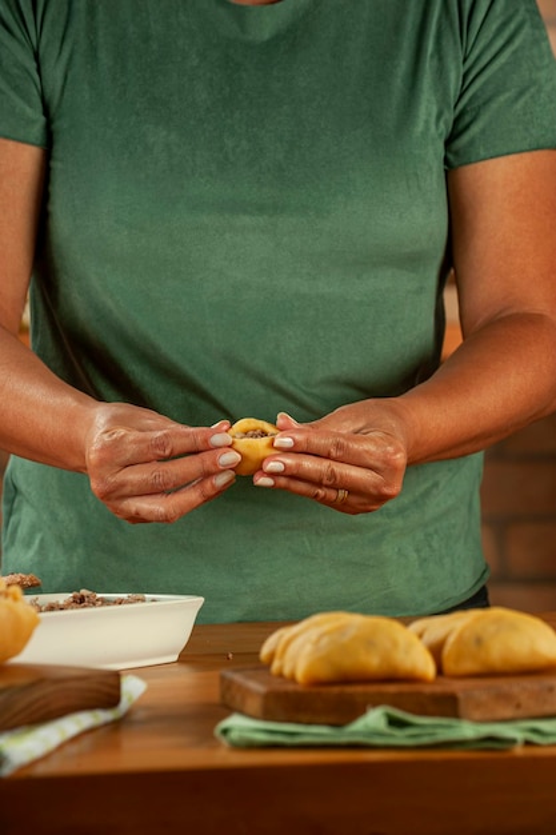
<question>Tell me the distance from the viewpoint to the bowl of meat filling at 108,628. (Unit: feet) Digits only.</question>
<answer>5.5</answer>
